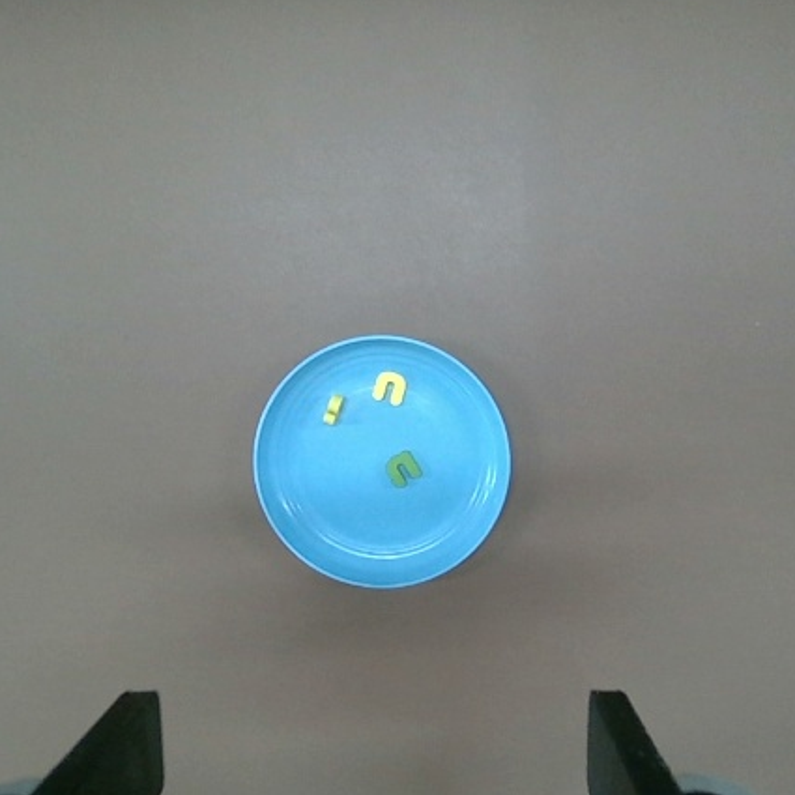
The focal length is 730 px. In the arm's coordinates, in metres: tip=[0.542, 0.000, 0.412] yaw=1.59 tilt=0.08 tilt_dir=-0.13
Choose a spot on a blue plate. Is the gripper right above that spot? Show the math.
Blue plate: pixel (386, 494)
Going straight down, the gripper lands at: (416, 423)
Offset right in the image ≈ -0.026 m
Offset up in the image ≈ -0.057 m
Image right, in the arm's axes = (cos(yaw), sin(yaw)) = (cos(1.59), sin(1.59)) = (-0.019, 1.000)
Image up, in the arm's axes = (-sin(yaw), cos(yaw)) = (-1.000, -0.019)
Move = offset right · image right + offset up · image up = -0.026 · (-0.019, 1.000) + (-0.057) · (-1.000, -0.019) = (0.057, -0.025) m
Goal = tip + move = (0.542, 0.000) + (0.057, -0.025) = (0.599, -0.025) m
Length of the move = √(0.057² + (-0.025)²) = 0.062 m
Lined up (within 0.02 m)? 0.062 ≥ 0.02, so no
